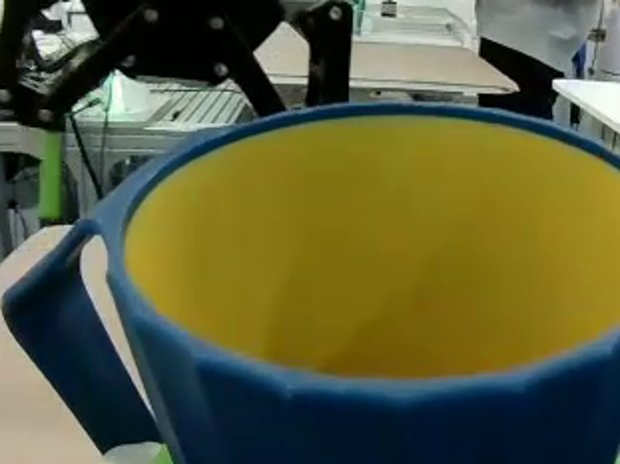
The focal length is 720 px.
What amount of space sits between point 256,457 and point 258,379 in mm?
12

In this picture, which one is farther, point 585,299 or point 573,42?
point 573,42

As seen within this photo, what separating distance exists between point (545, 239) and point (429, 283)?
0.026m

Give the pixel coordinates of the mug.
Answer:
[395,357]

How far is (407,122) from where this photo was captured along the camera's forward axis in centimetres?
11.9

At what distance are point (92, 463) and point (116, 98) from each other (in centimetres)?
126.8

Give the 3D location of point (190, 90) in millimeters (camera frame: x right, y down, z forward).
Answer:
(-303, -347, 1759)

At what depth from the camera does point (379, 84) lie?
4.229 ft

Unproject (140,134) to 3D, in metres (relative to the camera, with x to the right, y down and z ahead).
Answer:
(-0.349, -0.193, 1.435)

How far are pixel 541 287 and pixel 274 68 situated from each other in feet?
4.135

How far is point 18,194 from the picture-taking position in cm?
174.9

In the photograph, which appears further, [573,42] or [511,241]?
[573,42]

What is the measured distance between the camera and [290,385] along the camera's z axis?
64 millimetres

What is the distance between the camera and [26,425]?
0.360m

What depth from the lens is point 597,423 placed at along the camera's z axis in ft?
0.232

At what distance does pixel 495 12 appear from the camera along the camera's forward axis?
5.436 feet

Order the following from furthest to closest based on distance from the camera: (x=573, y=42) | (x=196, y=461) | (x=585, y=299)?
1. (x=573, y=42)
2. (x=585, y=299)
3. (x=196, y=461)

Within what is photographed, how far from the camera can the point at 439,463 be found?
0.066 m
